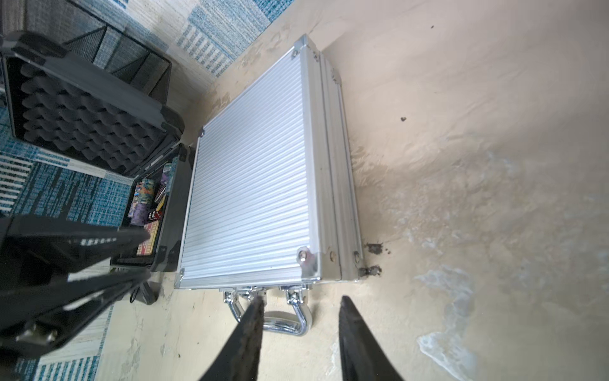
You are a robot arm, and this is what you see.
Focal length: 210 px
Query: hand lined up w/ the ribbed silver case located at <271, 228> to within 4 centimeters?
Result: Yes.
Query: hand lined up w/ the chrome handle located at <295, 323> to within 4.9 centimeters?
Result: No.
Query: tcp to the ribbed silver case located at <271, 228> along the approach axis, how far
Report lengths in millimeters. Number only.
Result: 80
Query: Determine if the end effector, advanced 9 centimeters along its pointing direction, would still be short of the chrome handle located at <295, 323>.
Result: No.
